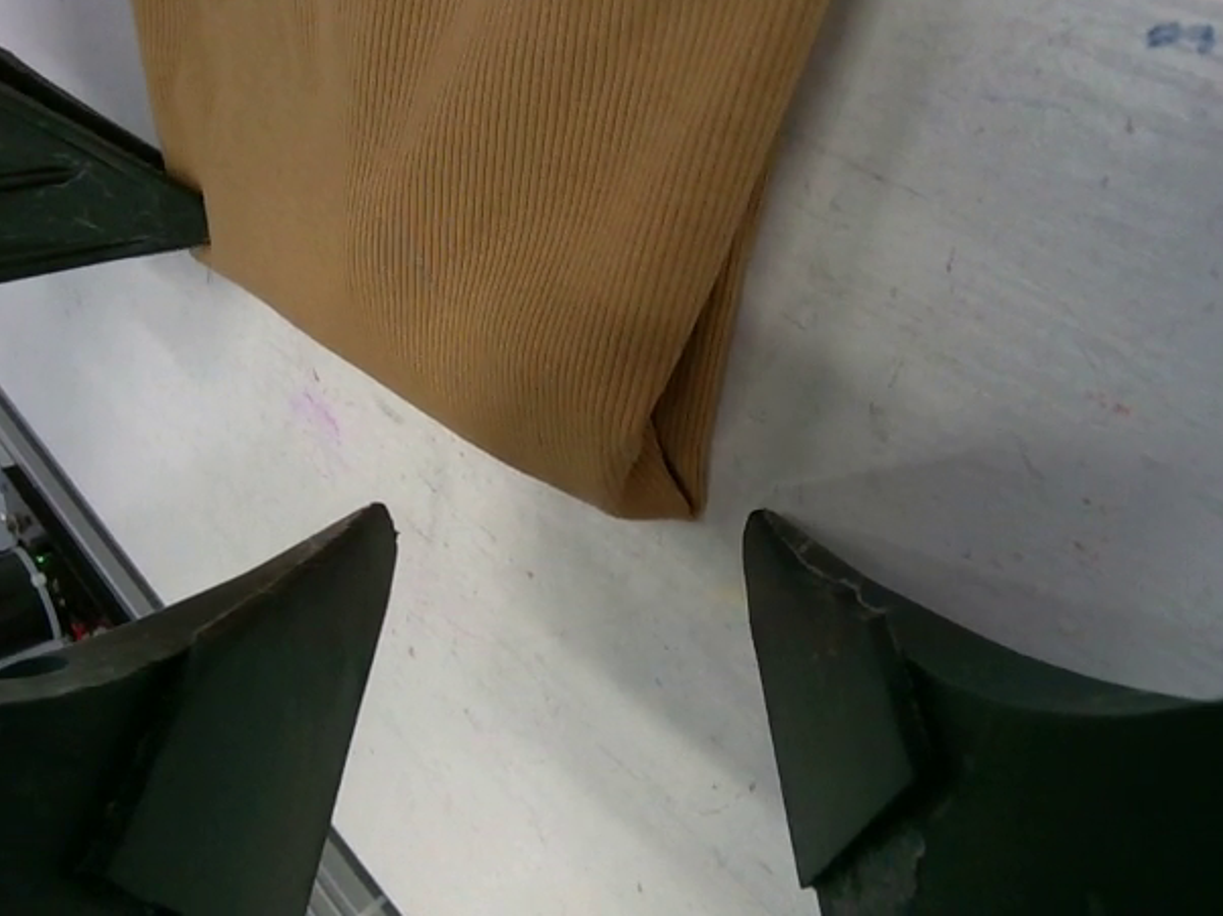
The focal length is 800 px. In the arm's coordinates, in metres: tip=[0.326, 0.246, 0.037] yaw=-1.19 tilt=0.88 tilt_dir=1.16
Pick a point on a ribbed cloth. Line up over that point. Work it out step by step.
Ribbed cloth: pixel (476, 159)
Spot straight below the gripper: (616, 508)
Error right in the image ≈ -0.024 m
Error up in the image ≈ 0.066 m
Image right, in the arm's axes = (cos(yaw), sin(yaw)) = (cos(-1.19), sin(-1.19)) = (0.372, -0.928)
Image up, in the arm's axes = (-sin(yaw), cos(yaw)) = (0.928, 0.372)
Move = error right × image right + error up × image up = -0.024 × (0.372, -0.928) + 0.066 × (0.928, 0.372) = (0.052, 0.047) m
New position = tip + move = (0.326, 0.246) + (0.052, 0.047) = (0.378, 0.293) m
Length of the move = √(0.052² + 0.047²) = 0.070 m
Lined up before moving (within 0.02 m)? 0.070 ≥ 0.02, so no
